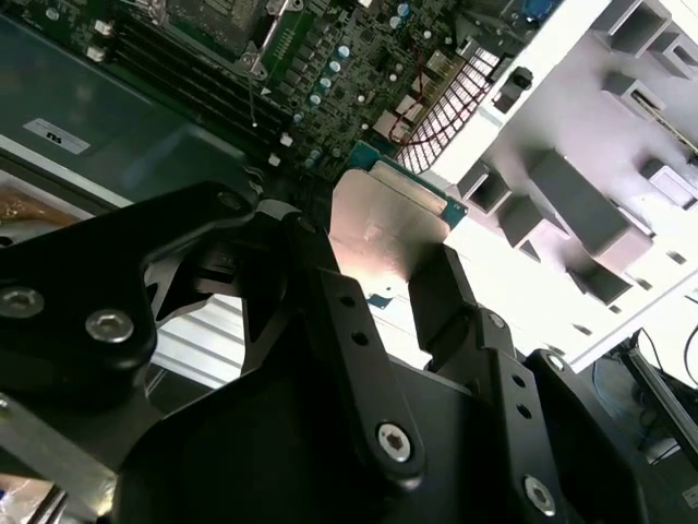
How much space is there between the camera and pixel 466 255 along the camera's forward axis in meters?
0.440

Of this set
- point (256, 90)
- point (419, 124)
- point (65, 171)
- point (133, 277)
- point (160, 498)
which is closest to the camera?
point (160, 498)

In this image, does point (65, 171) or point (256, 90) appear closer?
point (65, 171)

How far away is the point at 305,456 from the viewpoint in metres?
0.063

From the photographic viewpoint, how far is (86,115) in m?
0.279

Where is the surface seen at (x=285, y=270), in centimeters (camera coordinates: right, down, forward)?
(-1.4, 0.2, 10.1)

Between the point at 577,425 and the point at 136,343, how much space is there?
92 millimetres

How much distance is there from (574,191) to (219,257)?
301mm

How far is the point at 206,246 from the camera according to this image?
98mm

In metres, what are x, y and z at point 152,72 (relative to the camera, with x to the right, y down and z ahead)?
(-0.149, -0.143, 0.328)

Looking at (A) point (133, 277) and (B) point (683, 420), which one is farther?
(B) point (683, 420)

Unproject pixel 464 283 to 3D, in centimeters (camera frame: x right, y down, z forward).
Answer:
(3.6, 0.7, 13.4)

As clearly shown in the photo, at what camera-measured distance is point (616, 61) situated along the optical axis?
0.330 metres

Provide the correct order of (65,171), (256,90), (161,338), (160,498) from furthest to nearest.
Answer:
(161,338), (256,90), (65,171), (160,498)

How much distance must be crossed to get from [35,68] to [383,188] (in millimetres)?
283

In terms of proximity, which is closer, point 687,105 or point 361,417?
point 361,417

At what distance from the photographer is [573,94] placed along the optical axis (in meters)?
0.346

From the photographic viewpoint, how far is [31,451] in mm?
59

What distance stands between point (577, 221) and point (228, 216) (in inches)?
10.81

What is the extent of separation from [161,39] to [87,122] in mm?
90

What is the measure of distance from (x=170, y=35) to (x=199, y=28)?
2.2 centimetres

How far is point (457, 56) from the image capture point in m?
0.306

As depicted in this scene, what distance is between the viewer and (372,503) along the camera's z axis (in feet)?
0.197
